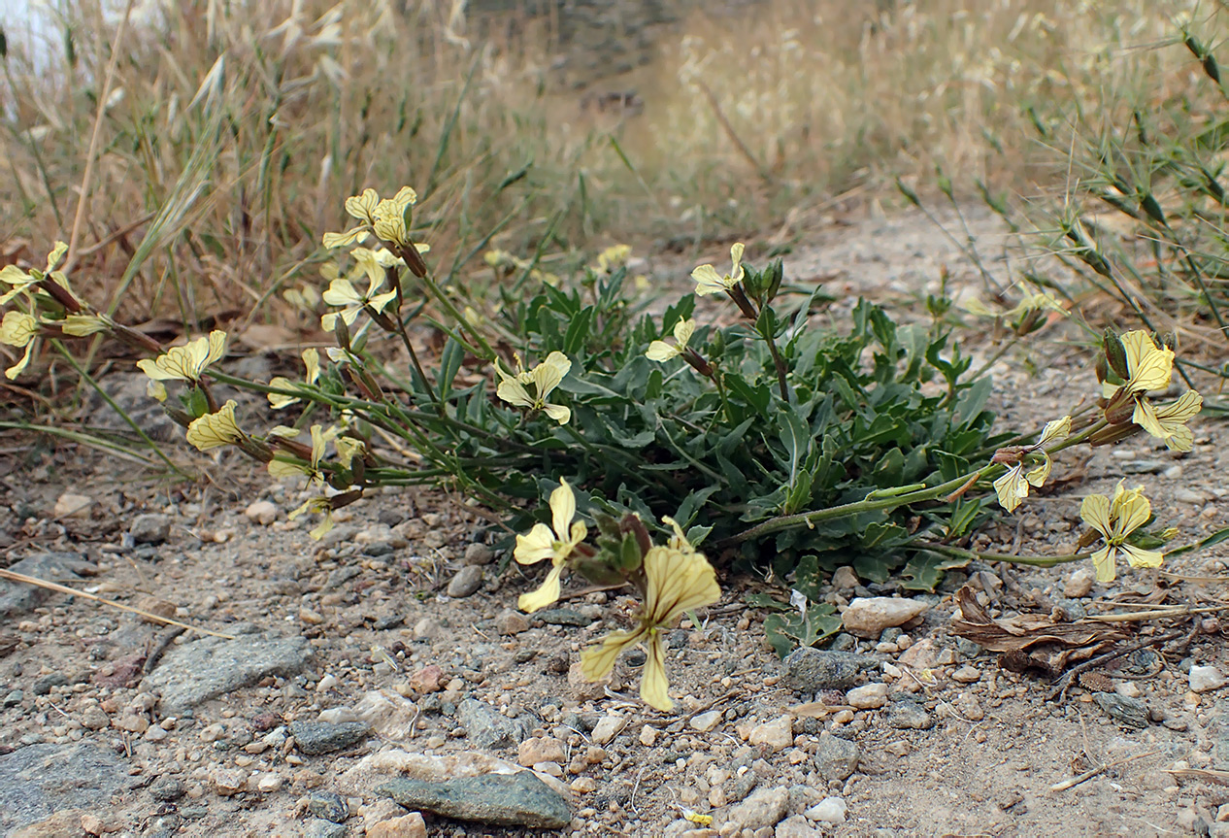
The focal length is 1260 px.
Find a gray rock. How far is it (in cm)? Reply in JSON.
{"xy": [484, 799], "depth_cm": 25.7}
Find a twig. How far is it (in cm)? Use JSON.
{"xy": [1101, 660], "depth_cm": 28.5}
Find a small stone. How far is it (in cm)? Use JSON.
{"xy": [879, 615], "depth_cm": 31.0}
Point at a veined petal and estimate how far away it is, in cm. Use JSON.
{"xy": [655, 676], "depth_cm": 22.5}
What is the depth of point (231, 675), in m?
0.306
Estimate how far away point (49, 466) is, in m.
0.420
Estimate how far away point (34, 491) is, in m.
0.409
